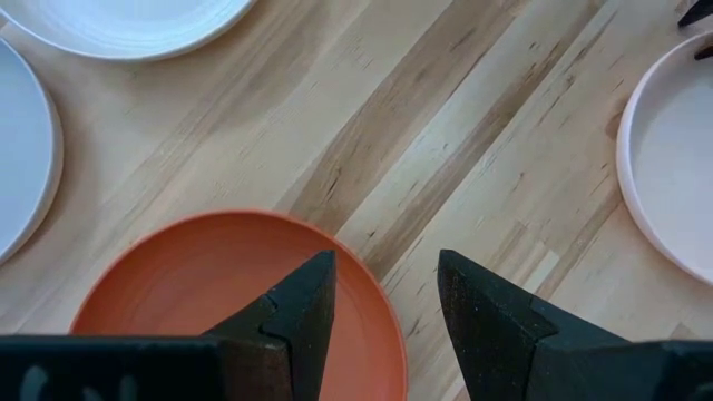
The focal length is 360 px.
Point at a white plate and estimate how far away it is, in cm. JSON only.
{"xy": [113, 29], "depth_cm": 24.3}
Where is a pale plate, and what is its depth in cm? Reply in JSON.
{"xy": [664, 146], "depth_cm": 26.4}
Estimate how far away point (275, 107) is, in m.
0.25
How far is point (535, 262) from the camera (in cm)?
25.2
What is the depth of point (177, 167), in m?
0.24
